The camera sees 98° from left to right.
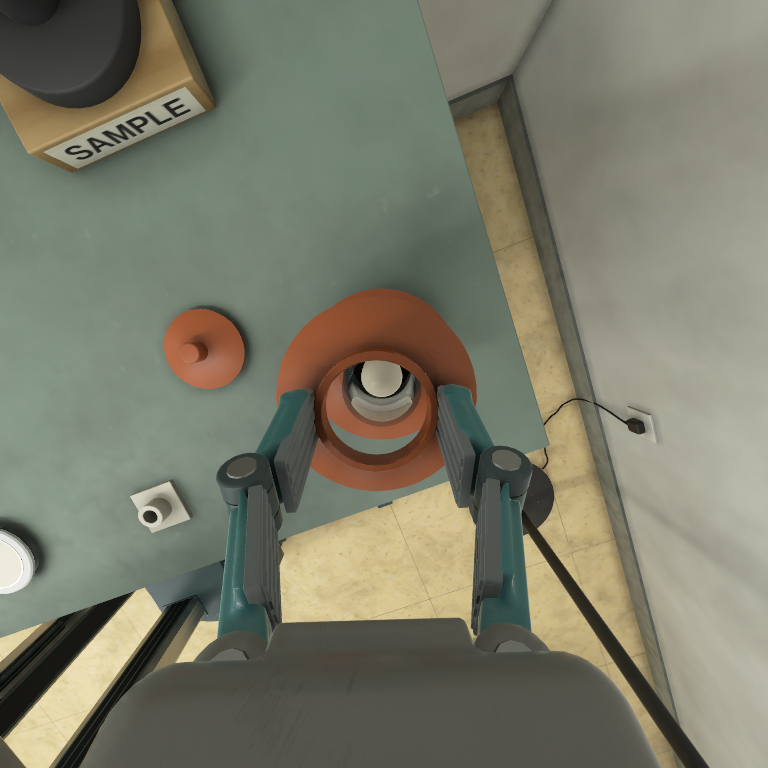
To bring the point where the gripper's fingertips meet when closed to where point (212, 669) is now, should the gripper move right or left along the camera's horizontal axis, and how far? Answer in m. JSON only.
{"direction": "left", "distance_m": 0.021}

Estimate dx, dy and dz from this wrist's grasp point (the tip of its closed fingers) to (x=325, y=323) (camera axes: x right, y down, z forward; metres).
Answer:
(-0.024, -0.045, 0.017)

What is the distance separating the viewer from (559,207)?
925 millimetres

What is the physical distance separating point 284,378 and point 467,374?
0.087 metres

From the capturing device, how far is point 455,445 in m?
0.111

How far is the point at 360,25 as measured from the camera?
28.7cm

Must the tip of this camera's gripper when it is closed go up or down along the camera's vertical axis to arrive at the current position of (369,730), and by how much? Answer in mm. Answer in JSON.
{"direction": "down", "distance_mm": 23}

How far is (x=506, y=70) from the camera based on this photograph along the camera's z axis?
88.7 cm

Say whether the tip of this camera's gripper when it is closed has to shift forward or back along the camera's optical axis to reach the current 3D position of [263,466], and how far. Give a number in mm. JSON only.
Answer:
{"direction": "back", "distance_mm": 37}

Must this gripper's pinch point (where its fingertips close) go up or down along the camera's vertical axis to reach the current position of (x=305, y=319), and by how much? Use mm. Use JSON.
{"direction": "up", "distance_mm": 83}

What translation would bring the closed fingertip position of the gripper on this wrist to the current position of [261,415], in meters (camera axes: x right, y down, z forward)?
(-0.128, 0.016, 0.223)

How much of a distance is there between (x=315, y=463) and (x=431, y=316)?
9.1 centimetres

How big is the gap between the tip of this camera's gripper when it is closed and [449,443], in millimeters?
31

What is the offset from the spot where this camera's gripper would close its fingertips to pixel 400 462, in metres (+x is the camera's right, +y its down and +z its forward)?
(0.010, 0.016, 0.009)

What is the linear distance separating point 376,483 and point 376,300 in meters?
0.089

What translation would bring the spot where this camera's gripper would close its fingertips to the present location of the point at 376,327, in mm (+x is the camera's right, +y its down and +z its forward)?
(0, -43, 12)

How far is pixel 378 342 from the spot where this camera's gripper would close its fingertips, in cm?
3.7

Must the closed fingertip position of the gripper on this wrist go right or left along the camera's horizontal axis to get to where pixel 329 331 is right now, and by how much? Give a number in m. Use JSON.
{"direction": "left", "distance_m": 0.021}

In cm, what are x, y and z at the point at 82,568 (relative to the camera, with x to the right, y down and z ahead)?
(-35.7, 21.9, 39.6)

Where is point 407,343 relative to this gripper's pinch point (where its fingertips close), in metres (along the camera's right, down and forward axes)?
(0.013, -0.036, 0.011)
